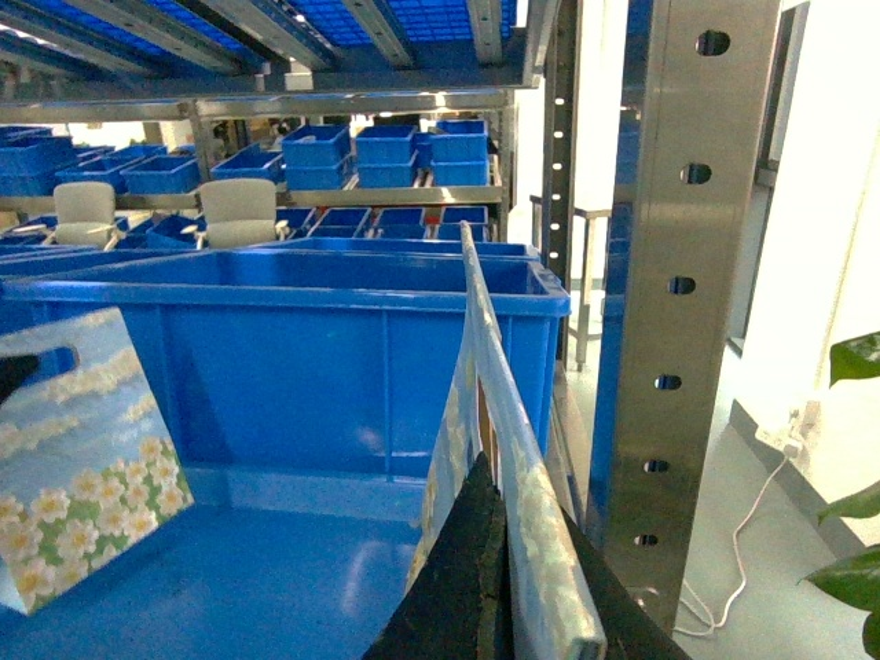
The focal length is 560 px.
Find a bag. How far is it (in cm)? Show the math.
Position in the image: (83, 469)
Endpoints: (96, 310), (96, 568)
Size in the image = 568 − 310 = 258 px
Physical size ≈ 17.1 cm
Distance = focal length × physical size ÷ size in the image = 560 × 17.1 ÷ 258 = 37.1 cm
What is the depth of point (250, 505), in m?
0.467
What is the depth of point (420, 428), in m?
0.455
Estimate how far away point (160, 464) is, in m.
0.402
